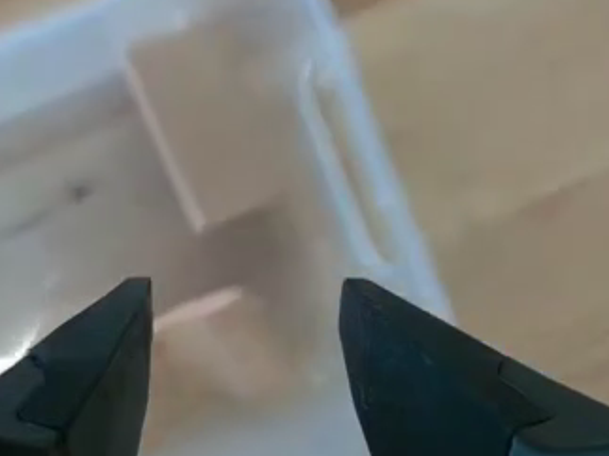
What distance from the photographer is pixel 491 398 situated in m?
0.069

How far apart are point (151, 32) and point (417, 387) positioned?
0.462ft

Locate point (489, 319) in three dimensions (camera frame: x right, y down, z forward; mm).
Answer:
(67, 34, 242)

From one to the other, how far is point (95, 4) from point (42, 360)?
172 mm

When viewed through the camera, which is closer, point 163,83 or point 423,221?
point 163,83

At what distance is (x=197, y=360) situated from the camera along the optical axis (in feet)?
0.725

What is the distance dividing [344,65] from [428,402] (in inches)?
6.60

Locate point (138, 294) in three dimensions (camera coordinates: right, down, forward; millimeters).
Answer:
(-26, 11, 95)

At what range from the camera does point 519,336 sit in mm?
244

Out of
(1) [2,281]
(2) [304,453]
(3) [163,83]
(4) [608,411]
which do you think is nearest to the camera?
(4) [608,411]

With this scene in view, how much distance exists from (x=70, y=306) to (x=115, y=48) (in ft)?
0.310

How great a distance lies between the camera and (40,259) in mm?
208

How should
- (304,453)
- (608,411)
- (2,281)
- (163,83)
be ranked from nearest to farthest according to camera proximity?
(608,411) < (163,83) < (2,281) < (304,453)

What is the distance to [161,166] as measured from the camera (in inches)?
8.44

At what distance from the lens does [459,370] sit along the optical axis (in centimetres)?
7.6

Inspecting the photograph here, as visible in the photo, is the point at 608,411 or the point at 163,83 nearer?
the point at 608,411

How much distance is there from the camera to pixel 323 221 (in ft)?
0.745

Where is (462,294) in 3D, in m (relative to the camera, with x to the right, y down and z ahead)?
(0.057, 0.024, 0.239)

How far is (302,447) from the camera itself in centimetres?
23.1

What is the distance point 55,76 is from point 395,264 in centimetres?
14.1

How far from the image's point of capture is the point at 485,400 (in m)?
0.069

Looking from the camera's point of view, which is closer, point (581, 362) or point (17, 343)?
point (17, 343)

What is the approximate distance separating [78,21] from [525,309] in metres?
0.195
